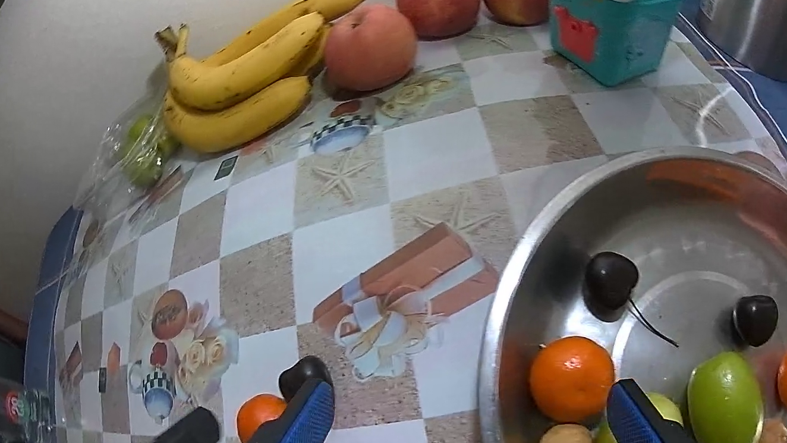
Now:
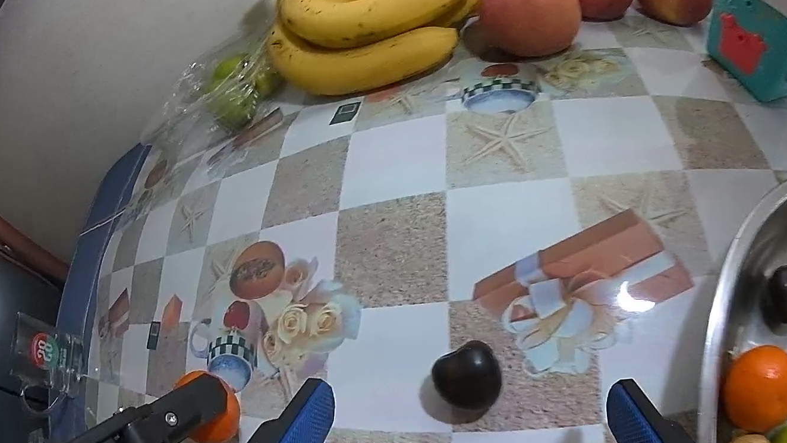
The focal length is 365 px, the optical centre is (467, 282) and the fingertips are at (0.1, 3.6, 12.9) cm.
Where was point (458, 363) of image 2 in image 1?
[294, 375]
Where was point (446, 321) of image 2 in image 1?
[295, 342]
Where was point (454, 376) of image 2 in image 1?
[294, 386]
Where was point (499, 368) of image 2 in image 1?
[332, 377]
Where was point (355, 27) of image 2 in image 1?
[223, 91]
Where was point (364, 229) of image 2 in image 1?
[237, 272]
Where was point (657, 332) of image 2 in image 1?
[465, 333]
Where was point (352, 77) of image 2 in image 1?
[225, 135]
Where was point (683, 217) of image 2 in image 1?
[495, 221]
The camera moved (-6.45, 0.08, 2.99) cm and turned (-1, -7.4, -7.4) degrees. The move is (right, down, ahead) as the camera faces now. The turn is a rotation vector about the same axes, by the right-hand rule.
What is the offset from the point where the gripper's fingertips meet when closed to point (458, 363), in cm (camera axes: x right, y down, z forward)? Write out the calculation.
Match in image 1: (294, 375)
Lens distortion: too large to triangulate
Depth by eye ≈ 13.7 cm
Right of the camera = (x − centre x) × depth / focal length = (458 − 467) × 13.7 / 365 = -0.3 cm
Down from the camera = (y − centre y) × depth / focal length = (363 − 282) × 13.7 / 365 = 3.0 cm
Offset = (right, down, depth) − fingertips = (-0.3, 3.0, 13.7) − (0.1, 3.6, 12.9) = (-0.4, -0.6, 0.8) cm
Between the fingers? maybe
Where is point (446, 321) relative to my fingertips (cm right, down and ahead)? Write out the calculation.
Match in image 1: (295, 342)
Lens distortion: too large to triangulate
Depth by eye ≈ 16.7 cm
Right of the camera = (x − centre x) × depth / focal length = (446 − 467) × 16.7 / 365 = -1.0 cm
Down from the camera = (y − centre y) × depth / focal length = (321 − 282) × 16.7 / 365 = 1.8 cm
Offset = (right, down, depth) − fingertips = (-1.0, 1.8, 16.7) − (0.1, 3.6, 12.9) = (-1.1, -1.8, 3.8) cm
Between the fingers? no
